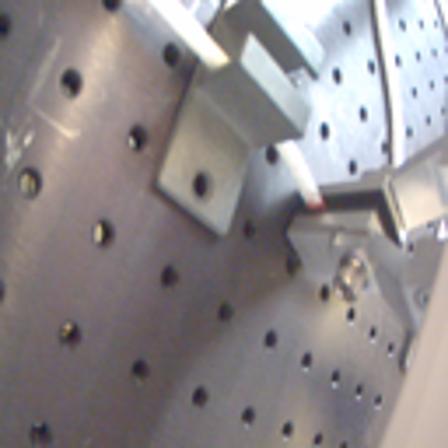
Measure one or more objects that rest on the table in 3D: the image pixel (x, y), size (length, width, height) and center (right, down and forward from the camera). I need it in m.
1. metal angle bracket: [250, 103]; [0.051, 0.029, 0.028]; [0.005, -0.025, 0.114] m

